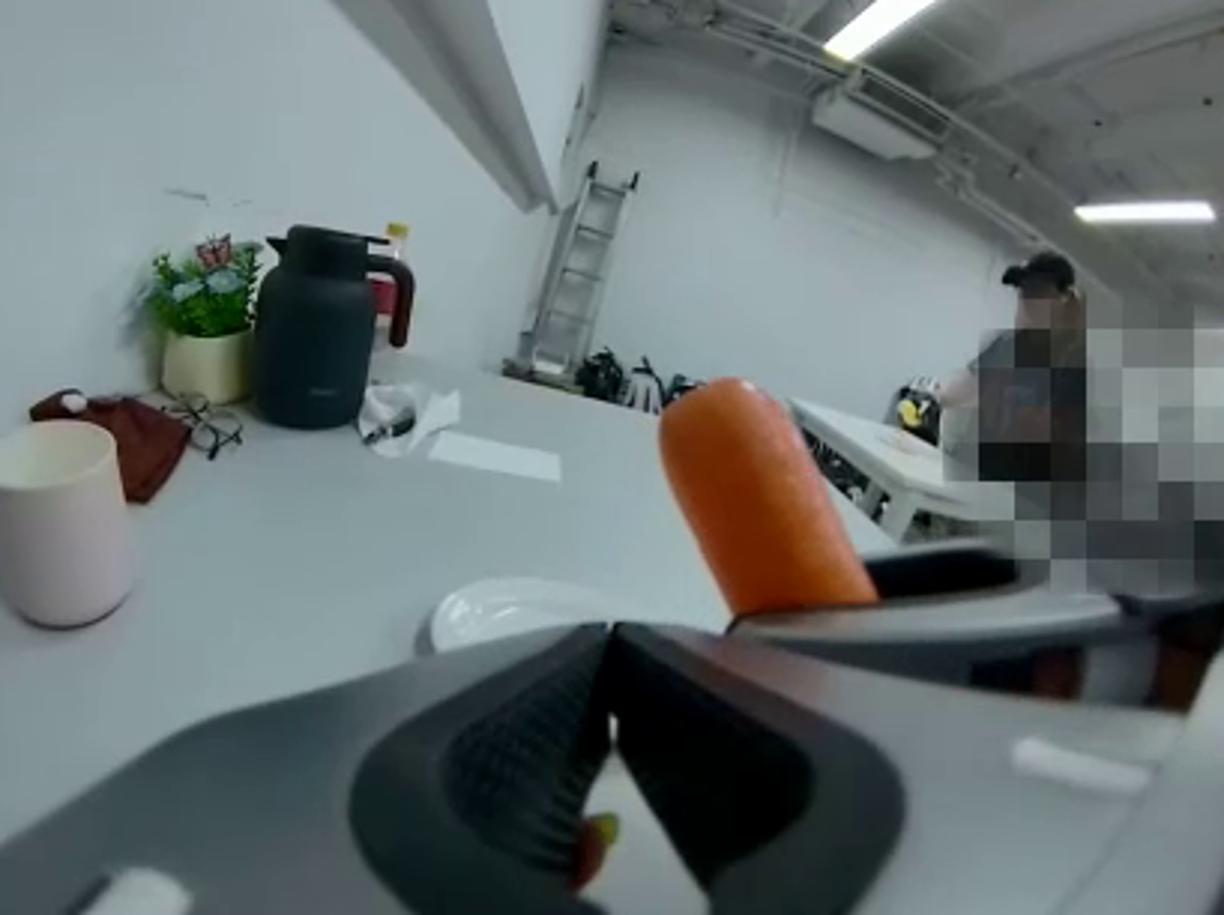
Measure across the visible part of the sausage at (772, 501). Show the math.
Physical size ~ 4.4 cm
Edges: (695, 539), (825, 476)
Apparent size = sqrt((825 - 695)**2 + (539 - 476)**2) = 144 px
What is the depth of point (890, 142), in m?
3.03
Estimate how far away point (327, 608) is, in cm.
24.7
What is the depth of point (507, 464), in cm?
51.5
